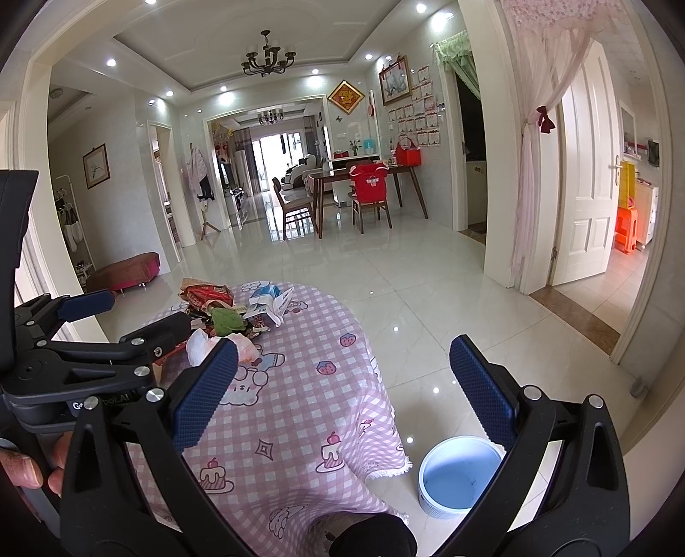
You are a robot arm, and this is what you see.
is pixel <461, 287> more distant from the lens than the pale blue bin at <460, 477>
yep
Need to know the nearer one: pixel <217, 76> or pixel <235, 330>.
pixel <235, 330>
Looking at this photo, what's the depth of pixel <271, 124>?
about 16.1ft
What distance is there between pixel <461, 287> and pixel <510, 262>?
about 1.3ft
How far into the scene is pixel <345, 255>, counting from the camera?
about 8.5ft
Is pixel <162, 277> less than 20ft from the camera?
yep
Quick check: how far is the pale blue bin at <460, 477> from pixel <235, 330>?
about 2.8ft
